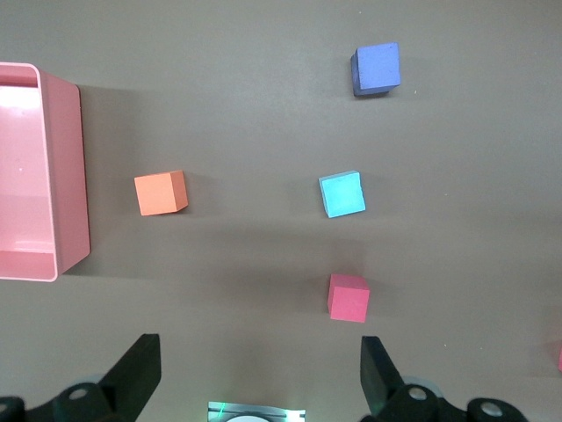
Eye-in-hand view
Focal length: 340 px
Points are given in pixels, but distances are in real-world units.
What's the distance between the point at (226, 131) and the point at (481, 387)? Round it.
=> 27 in
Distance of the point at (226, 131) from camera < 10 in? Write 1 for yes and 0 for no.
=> 0
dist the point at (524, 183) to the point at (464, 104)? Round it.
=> 7 in
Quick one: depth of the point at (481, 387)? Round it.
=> 26 in
